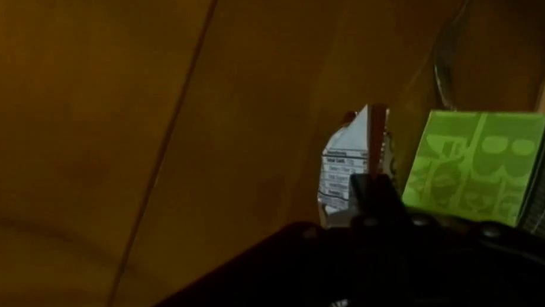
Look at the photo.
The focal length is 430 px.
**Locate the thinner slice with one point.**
I can't find the thinner slice in this picture.

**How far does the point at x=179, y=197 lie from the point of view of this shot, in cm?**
21.6 centimeters from the camera.

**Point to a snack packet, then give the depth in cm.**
x=339, y=171, 17.7 centimeters

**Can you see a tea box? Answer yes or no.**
Yes.

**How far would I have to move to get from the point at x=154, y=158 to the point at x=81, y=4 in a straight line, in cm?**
7.2 centimeters

